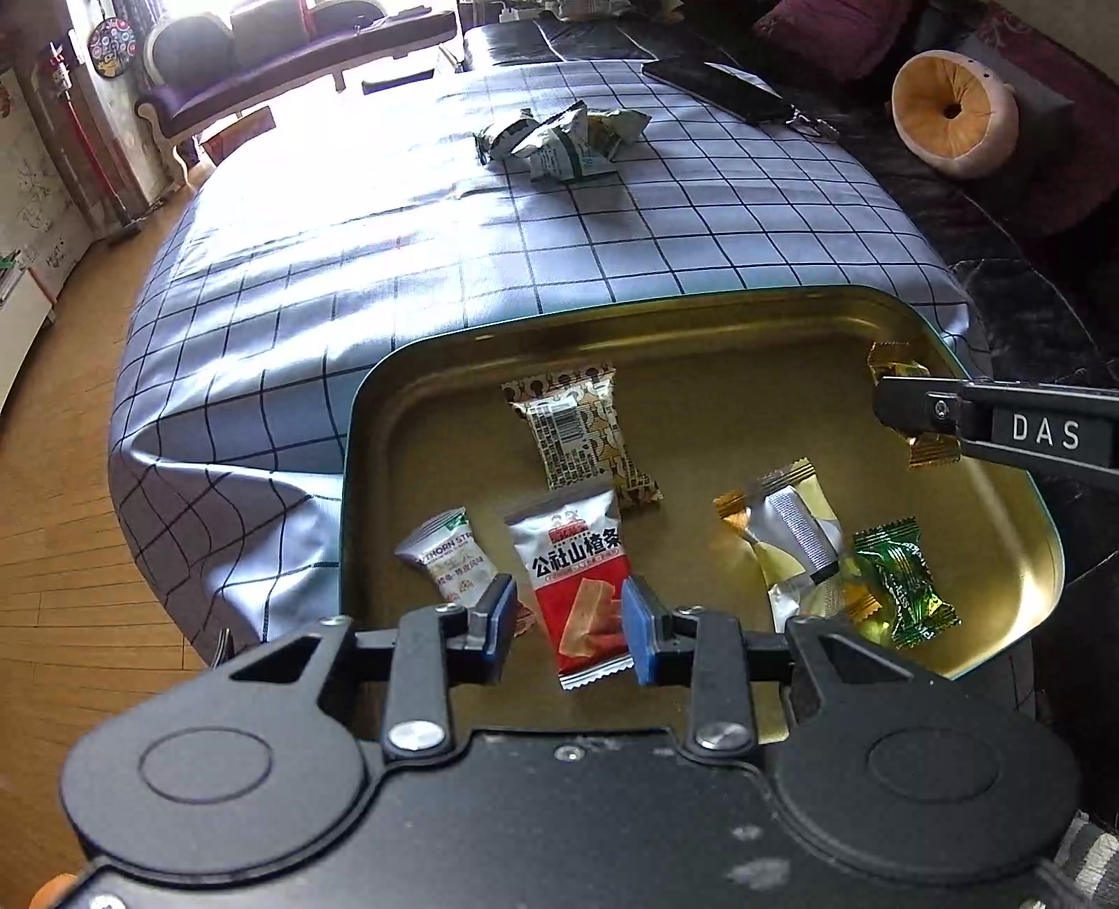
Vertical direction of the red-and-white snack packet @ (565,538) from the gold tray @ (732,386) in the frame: down
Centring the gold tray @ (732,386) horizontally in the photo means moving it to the left.
